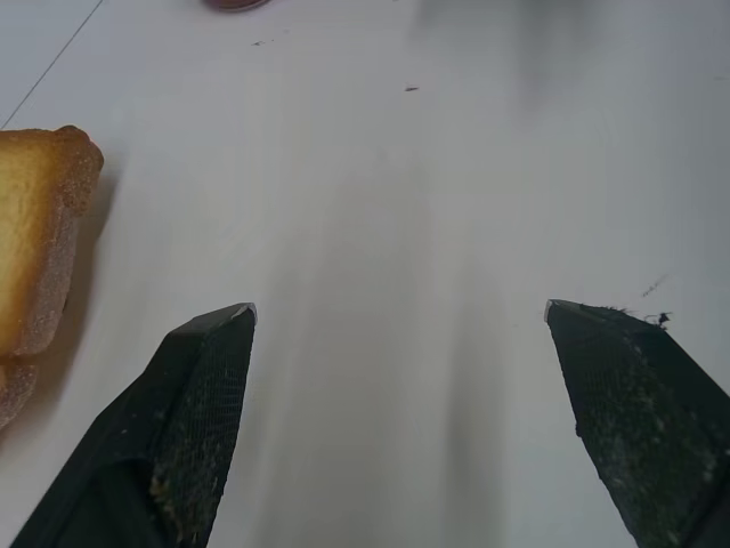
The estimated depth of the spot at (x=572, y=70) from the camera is 0.218m.
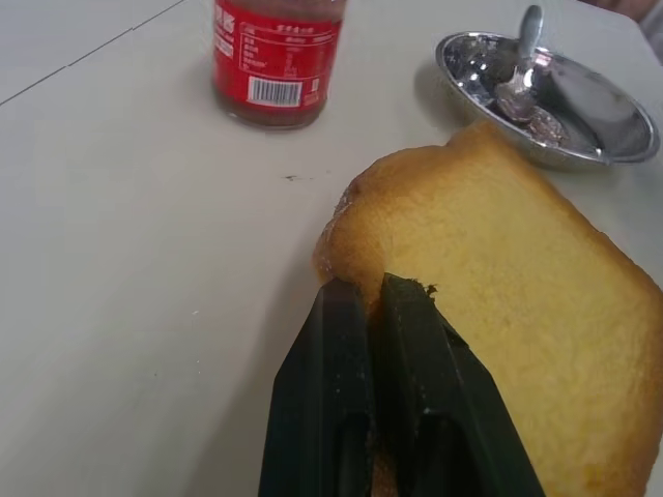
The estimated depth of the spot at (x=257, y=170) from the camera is 0.178m.
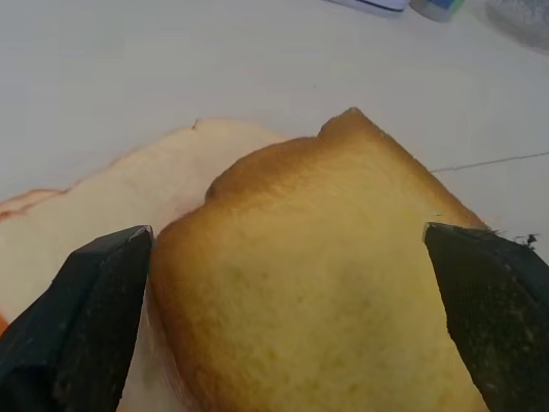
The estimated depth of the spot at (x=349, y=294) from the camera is 0.119m.
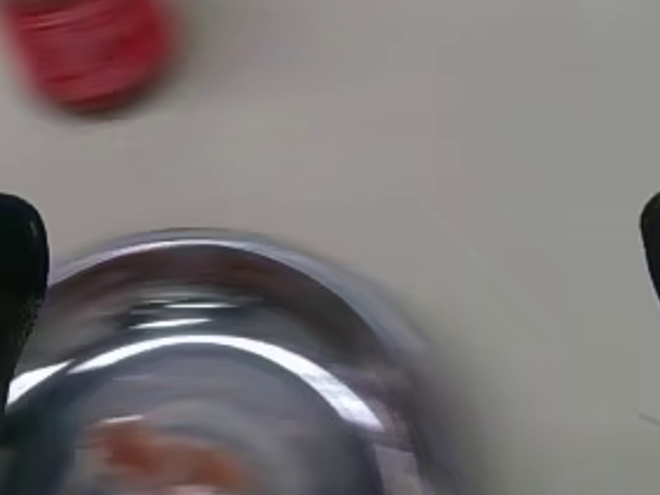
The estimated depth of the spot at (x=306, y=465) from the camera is 0.220m.
